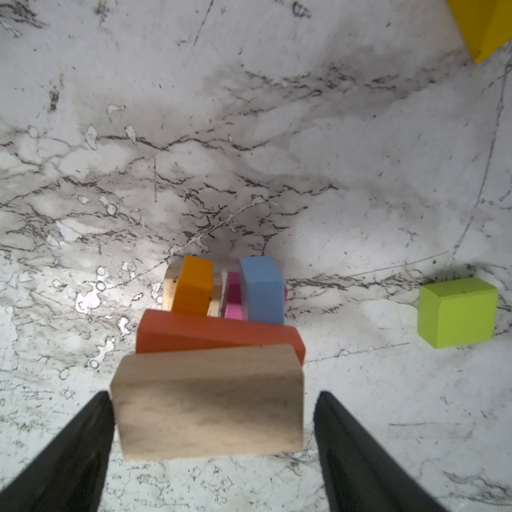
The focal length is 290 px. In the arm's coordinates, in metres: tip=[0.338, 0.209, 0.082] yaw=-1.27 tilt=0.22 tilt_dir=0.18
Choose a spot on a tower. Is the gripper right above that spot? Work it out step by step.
Tower: pixel (217, 327)
Where the gripper would land: (212, 410)
Offset right in the image ≈ 0.002 m
Offset up in the image ≈ 0.019 m
Image right, in the arm's axes = (cos(yaw), sin(yaw)) = (cos(-1.27), sin(-1.27)) = (0.296, -0.955)
Image up, in the arm's axes = (-sin(yaw), cos(yaw)) = (0.955, 0.296)
Move = offset right × image right + offset up × image up = 0.002 × (0.296, -0.955) + 0.019 × (0.955, 0.296) = (0.019, 0.004) m
New position = tip + move = (0.338, 0.209) + (0.019, 0.004) = (0.357, 0.213) m
Distance to move = √(0.019² + 0.004²) = 0.019 m
Lined up (within 0.02 m)? 0.019 < 0.02, so yes
